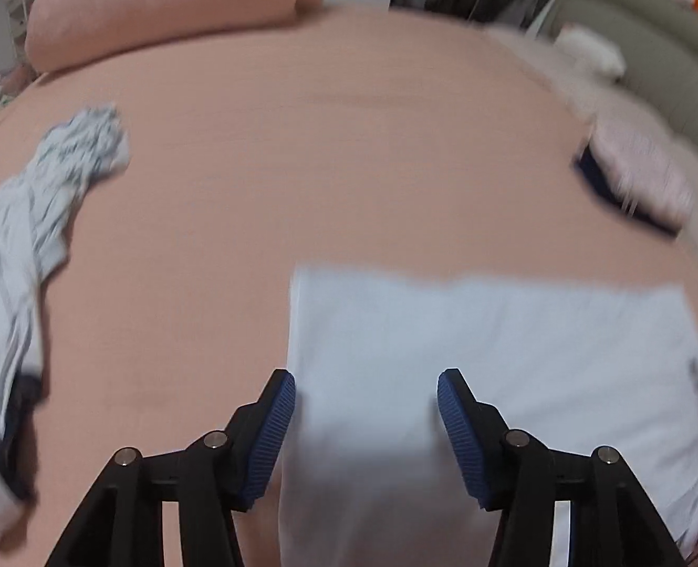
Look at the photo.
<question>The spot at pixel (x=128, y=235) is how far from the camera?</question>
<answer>Roughly 18.8 cm</answer>
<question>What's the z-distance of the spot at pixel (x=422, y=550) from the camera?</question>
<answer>Roughly 10.3 cm</answer>
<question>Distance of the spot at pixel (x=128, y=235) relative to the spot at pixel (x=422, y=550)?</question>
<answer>Roughly 25.6 cm</answer>
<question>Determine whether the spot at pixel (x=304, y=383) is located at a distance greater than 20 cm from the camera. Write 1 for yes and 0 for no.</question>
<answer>0</answer>
